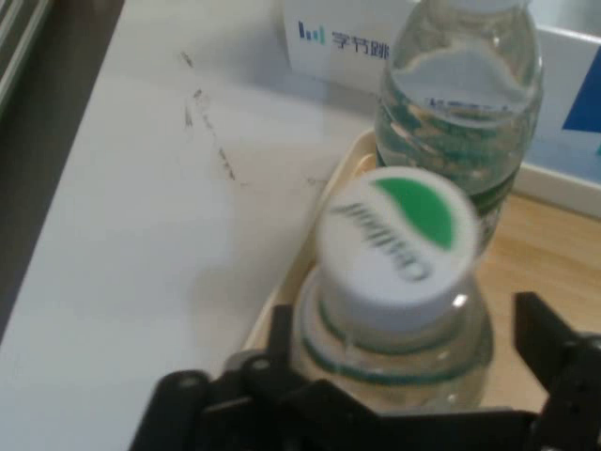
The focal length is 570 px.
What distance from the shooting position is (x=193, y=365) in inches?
11.95

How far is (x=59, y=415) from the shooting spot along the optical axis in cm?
29.6

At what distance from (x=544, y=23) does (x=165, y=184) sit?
0.28 m

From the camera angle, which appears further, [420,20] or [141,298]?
[141,298]

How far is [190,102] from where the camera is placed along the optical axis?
39.5 centimetres

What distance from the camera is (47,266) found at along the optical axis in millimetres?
340

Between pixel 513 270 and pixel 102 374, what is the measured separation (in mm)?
229

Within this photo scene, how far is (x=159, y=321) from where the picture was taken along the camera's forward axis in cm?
31.7

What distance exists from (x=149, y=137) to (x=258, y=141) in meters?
0.07

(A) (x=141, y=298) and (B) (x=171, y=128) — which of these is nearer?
(A) (x=141, y=298)

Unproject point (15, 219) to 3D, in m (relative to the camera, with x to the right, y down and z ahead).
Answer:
(-0.204, -0.004, 0.411)

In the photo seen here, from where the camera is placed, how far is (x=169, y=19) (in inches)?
17.27

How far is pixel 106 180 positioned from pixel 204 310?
115 mm

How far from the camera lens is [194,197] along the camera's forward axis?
35.6 centimetres

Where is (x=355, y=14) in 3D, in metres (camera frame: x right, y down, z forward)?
(0.032, -0.125, 0.339)

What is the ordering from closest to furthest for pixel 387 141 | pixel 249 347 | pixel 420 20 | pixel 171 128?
pixel 420 20, pixel 387 141, pixel 249 347, pixel 171 128

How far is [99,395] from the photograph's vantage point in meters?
0.30
